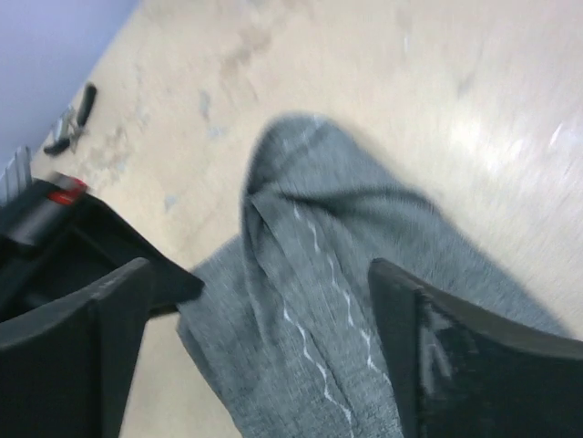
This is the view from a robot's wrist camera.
Query: Say whether the arm needs to shift left or right to align with the cloth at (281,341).
Result: Pretty sure it's right.
